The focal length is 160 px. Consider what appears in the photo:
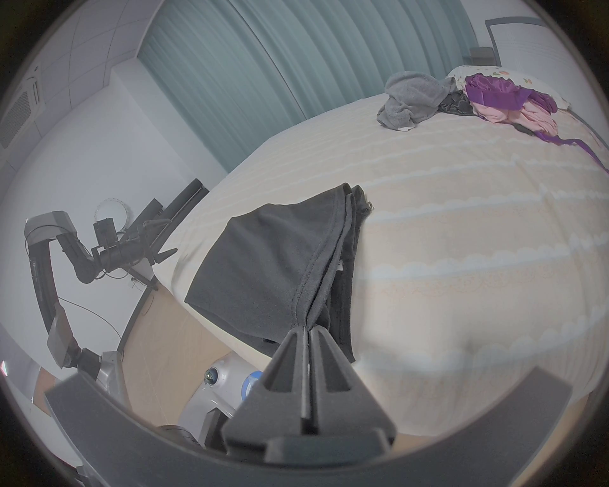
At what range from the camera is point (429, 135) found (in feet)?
0.785

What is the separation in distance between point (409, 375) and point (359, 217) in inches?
6.43

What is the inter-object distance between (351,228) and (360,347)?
110 millimetres

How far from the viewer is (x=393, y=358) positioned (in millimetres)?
94

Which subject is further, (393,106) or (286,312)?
(393,106)

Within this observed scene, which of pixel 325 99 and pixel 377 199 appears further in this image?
pixel 325 99

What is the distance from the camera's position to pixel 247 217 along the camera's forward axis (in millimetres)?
306

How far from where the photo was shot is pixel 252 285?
19.2 cm

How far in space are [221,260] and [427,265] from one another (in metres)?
0.290

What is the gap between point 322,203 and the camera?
21.1 centimetres

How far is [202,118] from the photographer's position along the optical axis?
1654mm

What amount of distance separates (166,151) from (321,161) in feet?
8.351

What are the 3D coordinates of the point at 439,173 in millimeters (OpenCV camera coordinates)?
(184, -95, 174)

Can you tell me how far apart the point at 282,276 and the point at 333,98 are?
5.469 feet

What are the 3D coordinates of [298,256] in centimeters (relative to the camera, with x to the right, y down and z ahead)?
(-0.6, 1.3, 17.8)

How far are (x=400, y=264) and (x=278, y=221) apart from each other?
172mm

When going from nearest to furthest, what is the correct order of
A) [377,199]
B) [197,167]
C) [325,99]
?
[377,199]
[325,99]
[197,167]

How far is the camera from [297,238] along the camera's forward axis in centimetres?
19.7

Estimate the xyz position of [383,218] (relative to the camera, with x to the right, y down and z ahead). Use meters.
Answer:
(0.092, -0.030, 0.179)

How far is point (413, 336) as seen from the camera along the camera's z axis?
3.78 inches

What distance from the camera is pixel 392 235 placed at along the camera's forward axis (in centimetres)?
16.0

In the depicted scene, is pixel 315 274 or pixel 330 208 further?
pixel 330 208

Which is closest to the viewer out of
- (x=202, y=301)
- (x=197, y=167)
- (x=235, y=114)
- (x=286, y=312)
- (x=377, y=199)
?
(x=286, y=312)
